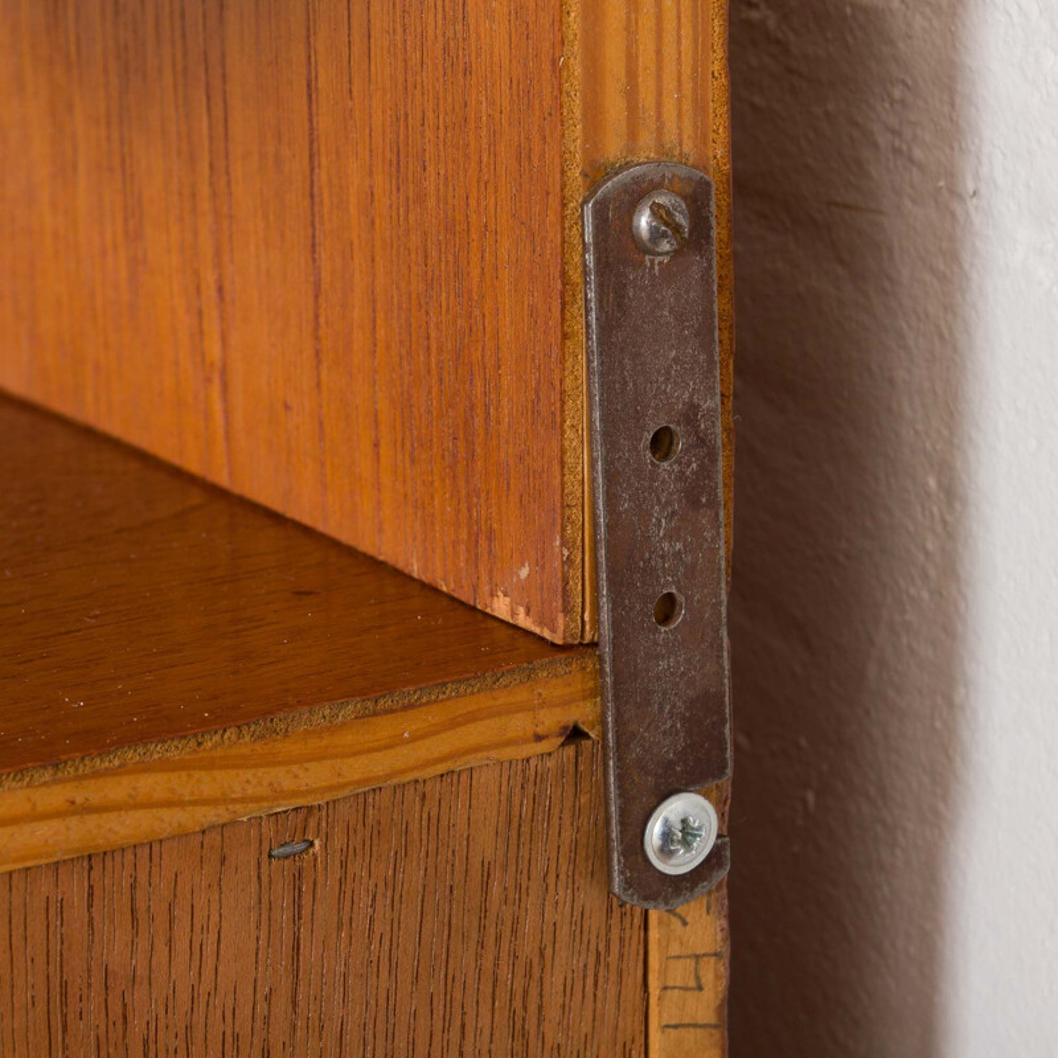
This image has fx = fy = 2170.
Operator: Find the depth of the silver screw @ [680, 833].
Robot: 25 cm.
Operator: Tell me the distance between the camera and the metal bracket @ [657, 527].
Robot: 25 cm.
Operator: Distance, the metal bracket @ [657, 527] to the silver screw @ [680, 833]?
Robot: 4 cm.
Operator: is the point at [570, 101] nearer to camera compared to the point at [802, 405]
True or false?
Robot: True.
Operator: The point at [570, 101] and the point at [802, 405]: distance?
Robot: 8 cm.
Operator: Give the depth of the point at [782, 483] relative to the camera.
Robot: 31 cm.
